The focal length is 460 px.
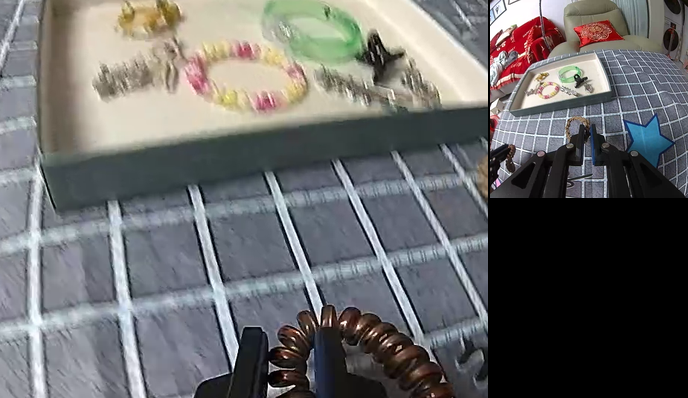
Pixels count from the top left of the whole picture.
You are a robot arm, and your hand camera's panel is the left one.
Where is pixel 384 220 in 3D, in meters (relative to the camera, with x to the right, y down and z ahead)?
(0.069, 0.010, 0.221)

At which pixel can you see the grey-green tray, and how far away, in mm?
(273, 154), 220 mm

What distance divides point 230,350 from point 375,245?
8.6cm

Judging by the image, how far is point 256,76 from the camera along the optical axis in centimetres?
28.1

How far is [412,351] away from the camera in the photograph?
11.3cm

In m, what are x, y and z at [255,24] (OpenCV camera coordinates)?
(0.007, -0.131, 0.328)

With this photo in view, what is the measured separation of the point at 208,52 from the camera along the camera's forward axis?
11.25 inches

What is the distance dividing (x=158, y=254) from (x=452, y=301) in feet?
0.443

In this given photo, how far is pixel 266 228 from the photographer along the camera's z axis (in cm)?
20.9

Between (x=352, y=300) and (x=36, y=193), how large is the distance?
0.514ft

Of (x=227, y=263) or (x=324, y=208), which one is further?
(x=324, y=208)

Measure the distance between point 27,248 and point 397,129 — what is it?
0.639 feet

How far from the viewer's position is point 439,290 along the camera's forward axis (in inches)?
7.73

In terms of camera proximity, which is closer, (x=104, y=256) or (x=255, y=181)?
(x=104, y=256)

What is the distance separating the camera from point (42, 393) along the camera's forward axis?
0.149 m

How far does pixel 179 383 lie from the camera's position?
6.23 inches

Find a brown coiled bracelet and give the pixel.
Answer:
(396, 362)

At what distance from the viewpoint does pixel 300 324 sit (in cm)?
13.3

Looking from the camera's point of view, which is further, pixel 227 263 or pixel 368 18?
pixel 368 18
